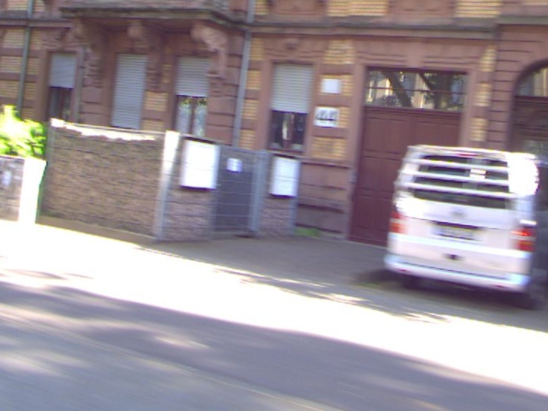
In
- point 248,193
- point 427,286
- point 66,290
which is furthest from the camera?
point 248,193

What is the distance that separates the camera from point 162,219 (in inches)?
471

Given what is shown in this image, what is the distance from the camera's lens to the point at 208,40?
17.1 metres

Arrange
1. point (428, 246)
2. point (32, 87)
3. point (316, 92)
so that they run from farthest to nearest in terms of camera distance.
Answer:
1. point (32, 87)
2. point (316, 92)
3. point (428, 246)

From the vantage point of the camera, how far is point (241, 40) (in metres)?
17.7

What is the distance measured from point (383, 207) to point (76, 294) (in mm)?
9850

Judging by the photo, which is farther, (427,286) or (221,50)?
(221,50)

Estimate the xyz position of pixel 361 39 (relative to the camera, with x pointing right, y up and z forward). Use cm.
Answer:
(188, 345, 1630)

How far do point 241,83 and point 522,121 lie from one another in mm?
6391

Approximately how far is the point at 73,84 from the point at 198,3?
538 centimetres

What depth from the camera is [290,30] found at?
56.0 feet

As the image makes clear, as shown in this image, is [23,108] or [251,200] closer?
[251,200]

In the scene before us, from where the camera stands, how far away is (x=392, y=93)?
60.3ft

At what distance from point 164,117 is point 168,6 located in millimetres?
2682

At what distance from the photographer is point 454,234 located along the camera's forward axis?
373 inches

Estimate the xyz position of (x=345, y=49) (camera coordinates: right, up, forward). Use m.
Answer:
(1.58, 3.28, 16.60)

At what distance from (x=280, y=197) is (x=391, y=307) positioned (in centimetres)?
665

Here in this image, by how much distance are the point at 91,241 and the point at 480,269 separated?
18.9 feet

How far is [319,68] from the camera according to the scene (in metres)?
17.0

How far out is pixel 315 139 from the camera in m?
17.0

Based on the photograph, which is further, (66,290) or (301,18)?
(301,18)

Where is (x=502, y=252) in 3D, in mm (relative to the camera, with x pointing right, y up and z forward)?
(2805, -551, 9321)

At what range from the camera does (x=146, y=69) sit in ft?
60.9
